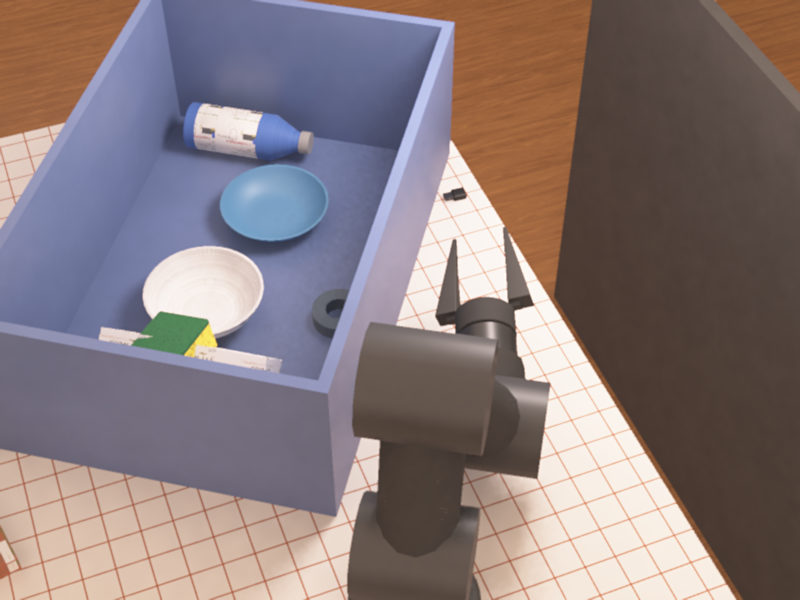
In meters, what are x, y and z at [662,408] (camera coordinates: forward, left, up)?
(2.247, -0.451, -0.186)

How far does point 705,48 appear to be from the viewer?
5.841 ft

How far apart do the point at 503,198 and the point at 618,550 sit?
147.4 centimetres

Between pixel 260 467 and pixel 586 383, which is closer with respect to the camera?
pixel 260 467

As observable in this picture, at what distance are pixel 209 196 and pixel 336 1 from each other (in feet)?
5.328

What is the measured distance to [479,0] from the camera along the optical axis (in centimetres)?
325.0

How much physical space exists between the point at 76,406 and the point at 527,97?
1.840 meters

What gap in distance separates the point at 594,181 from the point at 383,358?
123.5 cm

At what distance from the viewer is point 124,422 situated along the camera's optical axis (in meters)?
1.374

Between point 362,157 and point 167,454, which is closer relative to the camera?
point 167,454

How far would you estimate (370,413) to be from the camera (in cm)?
109.9

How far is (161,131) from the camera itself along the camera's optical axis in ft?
5.865

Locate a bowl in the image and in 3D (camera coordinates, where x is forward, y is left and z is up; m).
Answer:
(274, 203), at (1.729, 0.166, 0.128)

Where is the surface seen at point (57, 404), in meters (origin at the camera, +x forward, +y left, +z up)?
(1.379, 0.361, -0.110)

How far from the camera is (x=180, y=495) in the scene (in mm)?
1435

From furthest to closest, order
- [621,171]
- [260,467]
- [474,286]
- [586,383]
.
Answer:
[621,171] > [474,286] > [586,383] > [260,467]

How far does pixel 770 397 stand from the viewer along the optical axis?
6.158ft

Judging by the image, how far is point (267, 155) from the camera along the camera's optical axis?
1758 mm
